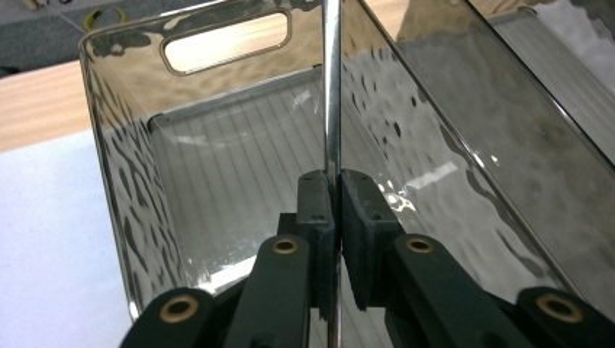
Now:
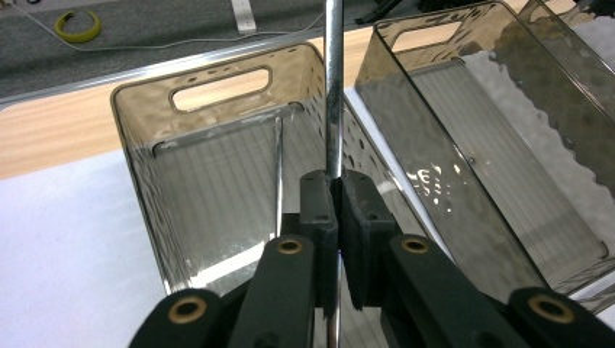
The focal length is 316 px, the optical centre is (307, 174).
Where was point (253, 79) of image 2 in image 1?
[267, 27]
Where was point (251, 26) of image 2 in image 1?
hidden
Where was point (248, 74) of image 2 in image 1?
[260, 20]
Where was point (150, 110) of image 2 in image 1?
[137, 70]
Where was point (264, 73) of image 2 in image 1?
[282, 19]
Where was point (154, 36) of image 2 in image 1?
hidden
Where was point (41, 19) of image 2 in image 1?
[72, 18]
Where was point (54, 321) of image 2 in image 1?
[17, 333]
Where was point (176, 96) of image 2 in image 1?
[169, 50]
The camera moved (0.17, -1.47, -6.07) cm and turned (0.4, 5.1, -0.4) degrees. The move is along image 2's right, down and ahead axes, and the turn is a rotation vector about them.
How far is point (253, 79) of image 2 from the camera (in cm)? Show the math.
Match in image 1: (267, 27)
Lens distortion: small
With the camera's turn undone = (267, 27) rotated by (-0.4, -5.1, 0.4) degrees = (239, 27)
Disparity in y = 27 − 79 = -52 px
Pixels from centre = 27 − 174 = -147 px
Depth = (focal length × move down − pixels from centre × move ahead) / disparity = (316 × (-1.47) − (-147) × (-6.07)) / (-52) = (-464.52 − 892.29) / (-52) = -1356.81 / (-52) = 26.1 cm
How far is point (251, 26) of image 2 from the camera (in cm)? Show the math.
Match in image 1: hidden, so can't triangulate
Estimated depth ≈ 132.7 cm
